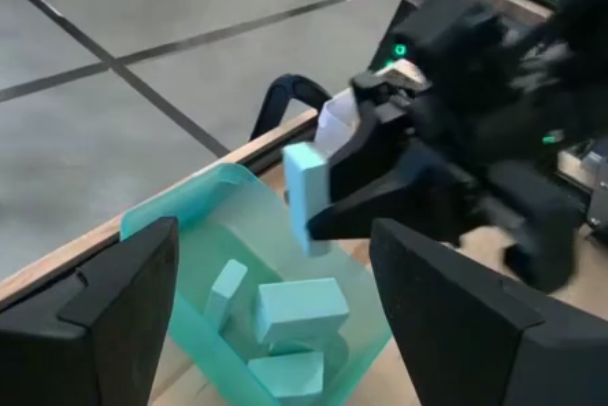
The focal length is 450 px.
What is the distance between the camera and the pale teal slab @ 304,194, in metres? 0.247
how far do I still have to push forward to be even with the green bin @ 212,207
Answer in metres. 0.268
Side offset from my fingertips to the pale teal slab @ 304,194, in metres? 0.024 to the right
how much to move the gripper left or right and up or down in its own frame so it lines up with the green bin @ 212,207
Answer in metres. 0.038 to the left, then 0.120 down
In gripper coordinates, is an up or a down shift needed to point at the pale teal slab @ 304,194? down
